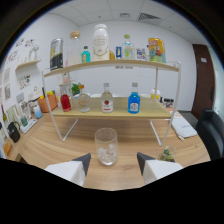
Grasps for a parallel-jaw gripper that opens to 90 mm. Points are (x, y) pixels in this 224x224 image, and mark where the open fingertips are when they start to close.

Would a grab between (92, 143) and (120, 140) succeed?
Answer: Yes

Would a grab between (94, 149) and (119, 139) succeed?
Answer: Yes

